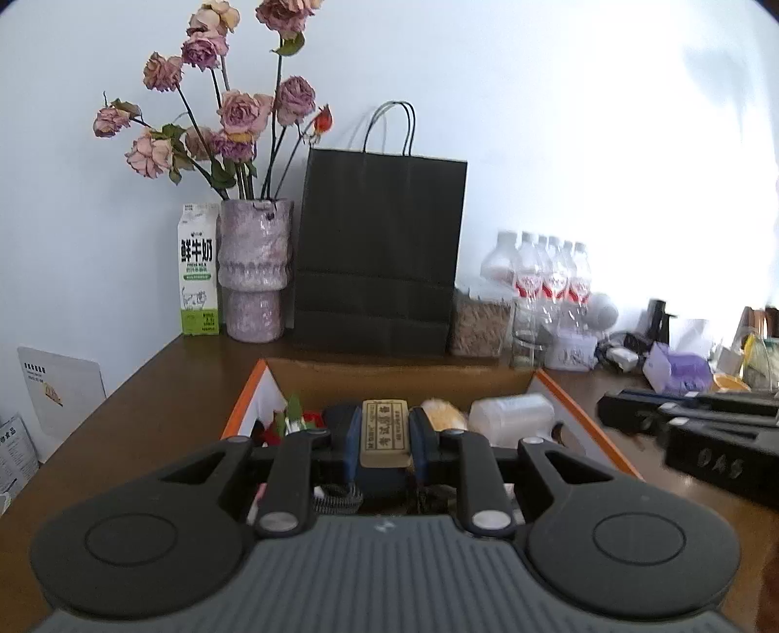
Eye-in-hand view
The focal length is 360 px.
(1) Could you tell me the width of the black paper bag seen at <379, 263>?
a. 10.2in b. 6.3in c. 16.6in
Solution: a
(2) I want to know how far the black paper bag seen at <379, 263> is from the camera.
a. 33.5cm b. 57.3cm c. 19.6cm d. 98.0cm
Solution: b
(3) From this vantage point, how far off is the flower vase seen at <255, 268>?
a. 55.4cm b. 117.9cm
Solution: a
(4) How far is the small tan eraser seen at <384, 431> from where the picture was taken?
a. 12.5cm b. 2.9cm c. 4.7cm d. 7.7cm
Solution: a
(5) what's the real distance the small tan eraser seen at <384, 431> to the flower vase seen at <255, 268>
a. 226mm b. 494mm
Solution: b
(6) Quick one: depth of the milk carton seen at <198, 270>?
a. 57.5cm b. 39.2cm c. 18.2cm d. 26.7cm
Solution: a
